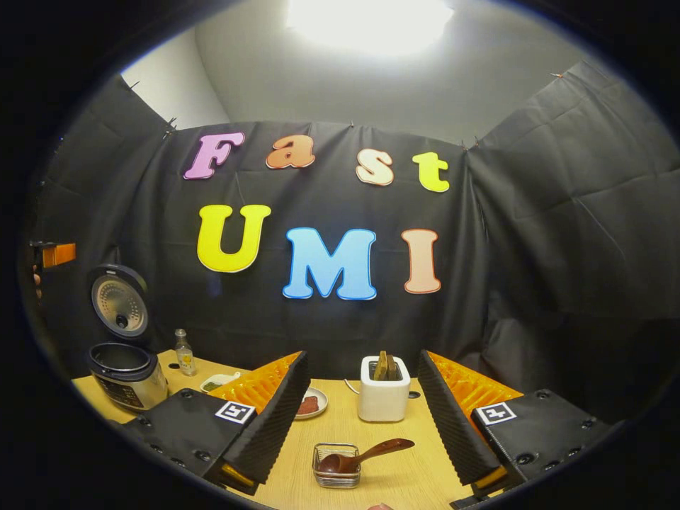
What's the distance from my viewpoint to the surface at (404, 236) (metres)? Its depth is about 0.931 metres.
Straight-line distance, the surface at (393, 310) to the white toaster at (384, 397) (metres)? 0.466 metres
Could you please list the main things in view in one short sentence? There is an open rice cooker, a small bottle, a white toaster, some dishes of food, a wooden spoon in a wire basket, colourful letters on a black curtain, and two gripper jaws.
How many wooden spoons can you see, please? Just one.
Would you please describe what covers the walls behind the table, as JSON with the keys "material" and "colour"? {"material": "fabric-like sheeting", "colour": "black"}
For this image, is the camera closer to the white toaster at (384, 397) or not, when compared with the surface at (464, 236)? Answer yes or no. Yes
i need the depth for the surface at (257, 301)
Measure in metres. Around 0.844 metres.
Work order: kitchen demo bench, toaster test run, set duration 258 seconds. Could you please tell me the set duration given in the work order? 258 seconds.
